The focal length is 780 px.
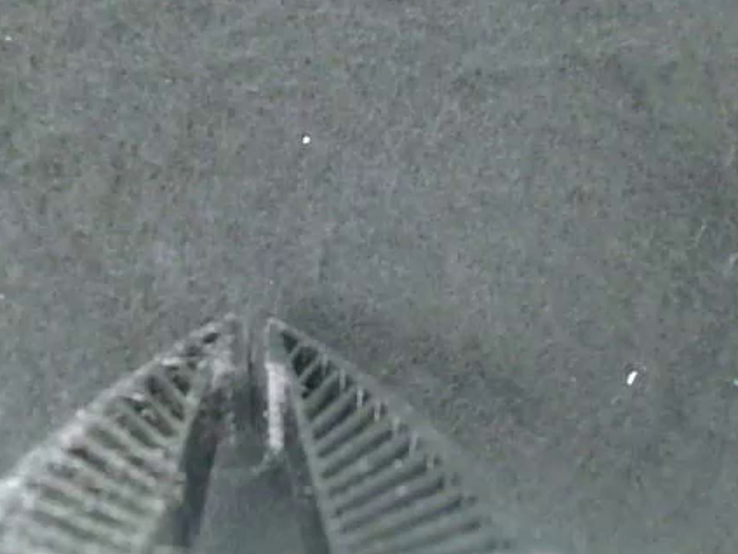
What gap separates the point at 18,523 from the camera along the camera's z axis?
0.090m

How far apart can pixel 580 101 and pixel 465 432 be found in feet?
0.232

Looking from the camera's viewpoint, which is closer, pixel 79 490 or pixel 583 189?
pixel 79 490

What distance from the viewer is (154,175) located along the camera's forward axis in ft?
0.484

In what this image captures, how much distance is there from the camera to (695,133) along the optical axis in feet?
0.543

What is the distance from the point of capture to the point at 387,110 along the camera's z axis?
0.154 m

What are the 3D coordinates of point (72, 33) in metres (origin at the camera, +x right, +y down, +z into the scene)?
(-0.056, -0.045, 0.144)

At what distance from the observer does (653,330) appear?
0.164 metres

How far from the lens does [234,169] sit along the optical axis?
150mm

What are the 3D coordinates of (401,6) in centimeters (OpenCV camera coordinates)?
(0.6, -5.3, 15.3)

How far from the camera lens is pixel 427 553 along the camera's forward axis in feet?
0.300

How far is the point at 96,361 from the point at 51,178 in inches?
1.40

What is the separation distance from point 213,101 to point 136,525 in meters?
0.084

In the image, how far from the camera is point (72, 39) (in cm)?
14.4

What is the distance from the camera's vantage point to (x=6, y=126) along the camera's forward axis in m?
0.143

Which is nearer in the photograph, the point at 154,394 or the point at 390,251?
the point at 154,394

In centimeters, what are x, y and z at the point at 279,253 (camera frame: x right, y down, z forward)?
(-1.7, -0.5, 15.1)

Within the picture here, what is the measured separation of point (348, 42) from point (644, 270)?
0.248 ft

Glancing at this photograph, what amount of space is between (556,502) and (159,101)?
111 millimetres

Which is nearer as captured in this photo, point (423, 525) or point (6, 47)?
point (423, 525)

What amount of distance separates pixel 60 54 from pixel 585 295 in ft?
0.369
